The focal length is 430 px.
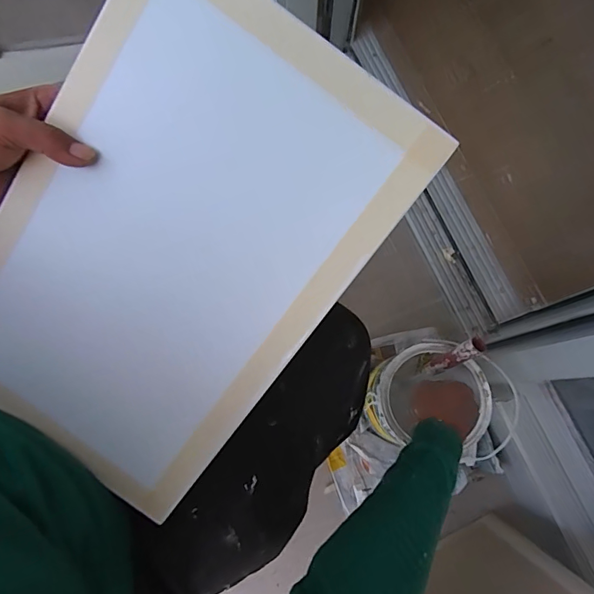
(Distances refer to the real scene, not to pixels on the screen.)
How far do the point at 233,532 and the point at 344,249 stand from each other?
10.83 inches

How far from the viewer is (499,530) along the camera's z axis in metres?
0.75

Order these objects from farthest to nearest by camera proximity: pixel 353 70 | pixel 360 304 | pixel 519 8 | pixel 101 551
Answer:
pixel 519 8 > pixel 360 304 > pixel 101 551 > pixel 353 70

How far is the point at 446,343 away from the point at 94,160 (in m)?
0.55

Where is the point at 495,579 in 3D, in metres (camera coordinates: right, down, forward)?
(0.325, 0.461, 0.700)

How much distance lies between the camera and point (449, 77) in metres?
0.98

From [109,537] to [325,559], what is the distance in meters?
0.20

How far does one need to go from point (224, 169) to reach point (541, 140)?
864 millimetres

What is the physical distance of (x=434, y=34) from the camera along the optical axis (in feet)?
3.31

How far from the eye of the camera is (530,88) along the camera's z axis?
0.99 meters

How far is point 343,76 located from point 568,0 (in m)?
1.16

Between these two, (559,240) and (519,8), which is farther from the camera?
(519,8)

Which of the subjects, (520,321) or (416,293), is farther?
(416,293)

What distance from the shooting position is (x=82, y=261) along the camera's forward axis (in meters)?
0.39

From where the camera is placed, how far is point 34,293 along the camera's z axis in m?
0.39

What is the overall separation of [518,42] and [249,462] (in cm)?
114.1

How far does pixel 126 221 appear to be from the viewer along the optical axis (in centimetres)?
38.7

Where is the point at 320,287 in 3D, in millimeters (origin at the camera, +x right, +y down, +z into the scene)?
(18, -7, 331)

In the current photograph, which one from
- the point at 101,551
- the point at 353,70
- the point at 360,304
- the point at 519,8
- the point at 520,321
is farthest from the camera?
the point at 519,8

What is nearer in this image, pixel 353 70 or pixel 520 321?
pixel 353 70

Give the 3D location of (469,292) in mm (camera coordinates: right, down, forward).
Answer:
(356, -8, 882)

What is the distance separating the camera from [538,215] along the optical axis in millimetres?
926

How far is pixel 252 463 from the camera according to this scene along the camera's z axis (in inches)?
15.38
